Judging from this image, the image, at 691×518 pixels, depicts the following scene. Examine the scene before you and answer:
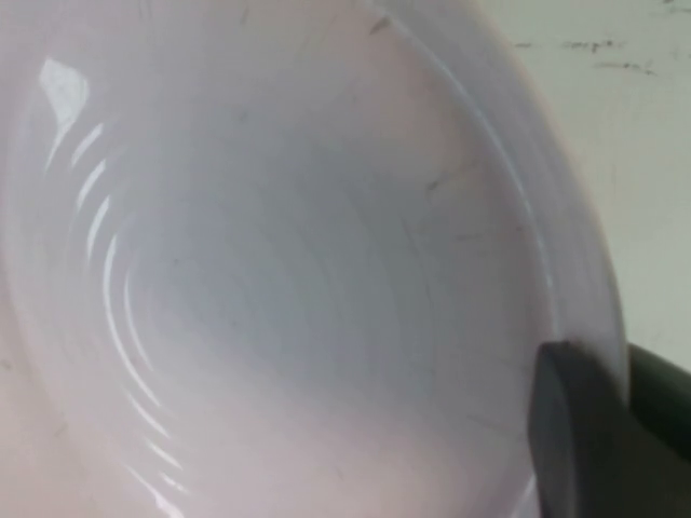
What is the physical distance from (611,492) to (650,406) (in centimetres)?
2.7

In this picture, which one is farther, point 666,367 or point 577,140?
point 577,140

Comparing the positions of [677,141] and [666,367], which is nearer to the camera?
[666,367]

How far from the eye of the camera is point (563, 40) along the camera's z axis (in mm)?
230

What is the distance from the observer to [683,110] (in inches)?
8.42

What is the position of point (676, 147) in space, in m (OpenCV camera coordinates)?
(0.111, -0.039, 0.215)

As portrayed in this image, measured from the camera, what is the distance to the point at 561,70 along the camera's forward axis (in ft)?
0.76

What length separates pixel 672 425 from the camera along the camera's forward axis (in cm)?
8.7

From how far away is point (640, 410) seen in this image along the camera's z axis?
9.0cm

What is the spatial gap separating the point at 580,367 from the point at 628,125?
147mm

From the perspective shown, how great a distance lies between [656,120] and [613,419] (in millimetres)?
164

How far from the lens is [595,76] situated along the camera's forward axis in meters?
0.23

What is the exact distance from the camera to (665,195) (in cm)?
21.5

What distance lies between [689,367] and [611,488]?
0.17m

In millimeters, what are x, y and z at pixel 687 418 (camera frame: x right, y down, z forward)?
(46, 20, 87)

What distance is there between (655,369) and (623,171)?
5.38 inches

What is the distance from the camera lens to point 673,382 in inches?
3.79

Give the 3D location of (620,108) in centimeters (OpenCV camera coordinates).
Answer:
(9.6, -5.3, 22.2)

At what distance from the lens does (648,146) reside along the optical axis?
21.8 cm
